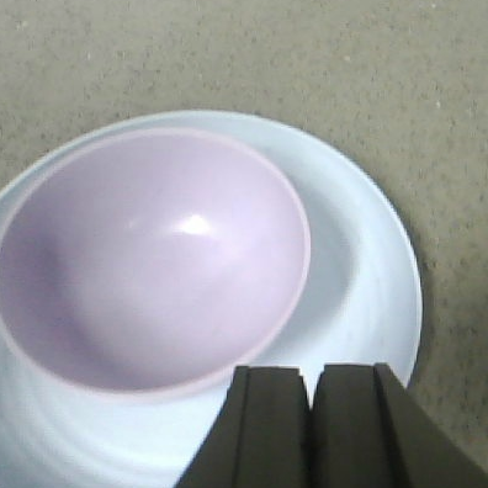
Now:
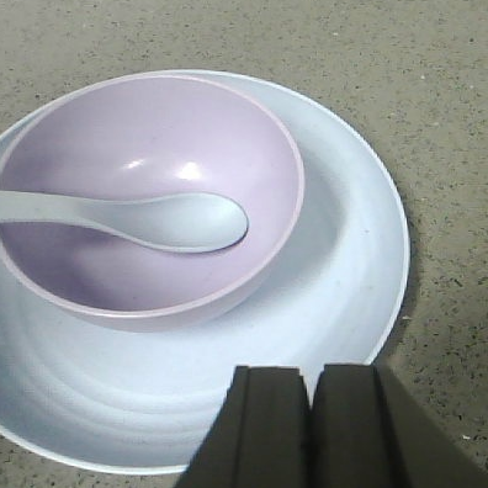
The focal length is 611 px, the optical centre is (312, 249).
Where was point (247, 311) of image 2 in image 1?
hidden
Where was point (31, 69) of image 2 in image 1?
[36, 106]
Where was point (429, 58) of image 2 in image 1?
[445, 82]
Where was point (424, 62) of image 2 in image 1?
[440, 87]
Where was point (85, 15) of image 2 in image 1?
[91, 45]
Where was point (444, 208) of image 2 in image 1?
[459, 249]
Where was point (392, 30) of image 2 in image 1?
[406, 51]
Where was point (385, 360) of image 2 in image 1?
hidden
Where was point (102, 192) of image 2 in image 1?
[108, 246]
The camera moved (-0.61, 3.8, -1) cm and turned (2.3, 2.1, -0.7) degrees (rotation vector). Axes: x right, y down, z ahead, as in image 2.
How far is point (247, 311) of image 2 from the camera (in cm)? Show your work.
Match in image 1: hidden, so can't triangulate
Estimated depth ≈ 29.2 cm
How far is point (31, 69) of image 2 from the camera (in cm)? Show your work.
Match in image 1: (36, 106)
Lens distortion: small
Corrected for the turn = (36, 106) rotated by (-2.3, -2.1, 0.7) degrees = (13, 126)
Parallax in y = 126 - 69 = 57 px
Pixels from centre = 126 - 249 = -123 px
Depth = (focal length × move down - pixels from centre × move ahead) / parallax = (611 × 3.8 - (-123) × (-1)) / 57 = (2321.8 - 123) / 57 = 2198.8 / 57 = 38.6 cm
